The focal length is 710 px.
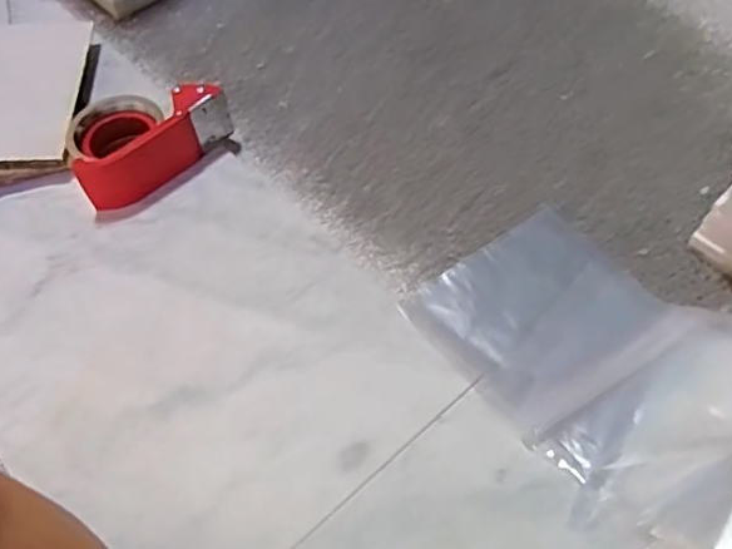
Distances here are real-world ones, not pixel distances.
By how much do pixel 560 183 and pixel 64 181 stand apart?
0.460 meters

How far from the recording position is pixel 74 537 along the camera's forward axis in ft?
1.107

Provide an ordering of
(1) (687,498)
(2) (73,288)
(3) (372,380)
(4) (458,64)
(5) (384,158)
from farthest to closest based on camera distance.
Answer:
(4) (458,64) → (5) (384,158) → (2) (73,288) → (3) (372,380) → (1) (687,498)

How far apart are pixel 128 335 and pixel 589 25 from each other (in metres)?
0.574

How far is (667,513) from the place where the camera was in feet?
1.477

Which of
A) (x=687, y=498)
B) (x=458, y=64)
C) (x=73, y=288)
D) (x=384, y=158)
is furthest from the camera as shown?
(x=458, y=64)

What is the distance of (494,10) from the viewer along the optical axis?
2.575 ft

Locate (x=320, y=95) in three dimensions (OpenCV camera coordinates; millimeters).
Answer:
(-47, -183, 725)

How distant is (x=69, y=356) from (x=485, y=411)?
323 millimetres

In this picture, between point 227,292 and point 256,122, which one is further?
point 256,122

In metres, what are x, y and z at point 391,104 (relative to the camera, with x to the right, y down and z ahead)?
(0.026, -0.170, 0.707)

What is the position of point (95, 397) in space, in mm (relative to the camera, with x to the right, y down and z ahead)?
(-206, 94, 532)

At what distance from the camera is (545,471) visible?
0.486 metres

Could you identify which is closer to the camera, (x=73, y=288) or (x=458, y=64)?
(x=73, y=288)

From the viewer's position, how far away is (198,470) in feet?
1.630

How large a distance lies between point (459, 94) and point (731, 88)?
263 mm

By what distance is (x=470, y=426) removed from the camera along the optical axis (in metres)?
0.506

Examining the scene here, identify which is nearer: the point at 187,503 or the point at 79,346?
the point at 187,503

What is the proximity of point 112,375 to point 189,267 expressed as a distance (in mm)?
110

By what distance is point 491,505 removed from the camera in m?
0.476

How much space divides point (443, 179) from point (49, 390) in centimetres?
38.0

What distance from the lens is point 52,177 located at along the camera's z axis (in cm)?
65.6

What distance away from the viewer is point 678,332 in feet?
1.772
